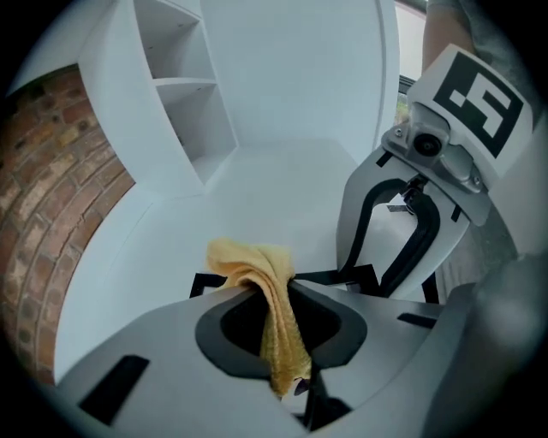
| pixel 181,212 compared to pixel 333,115, nearer | pixel 181,212 |
| pixel 270,112 z distance from camera | 37.5 cm |
| pixel 359,112 camera range | 35.4 cm |
